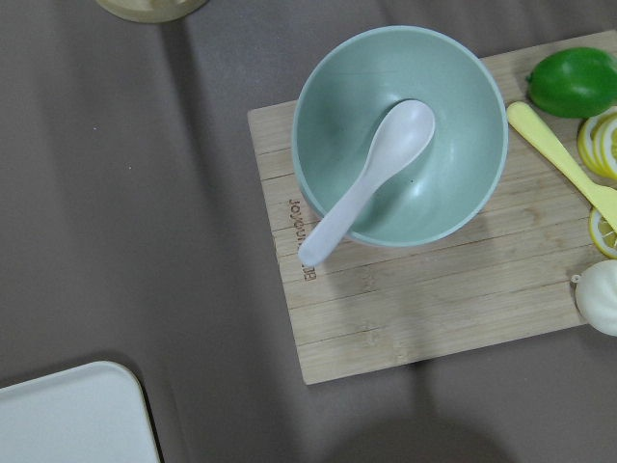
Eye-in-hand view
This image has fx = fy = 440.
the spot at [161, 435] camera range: 38cm
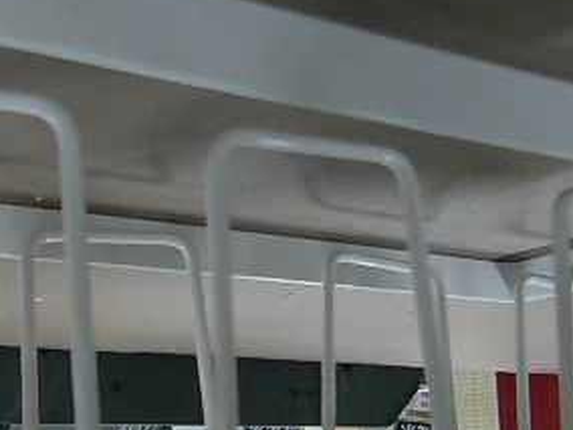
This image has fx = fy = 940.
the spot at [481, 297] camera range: 32cm
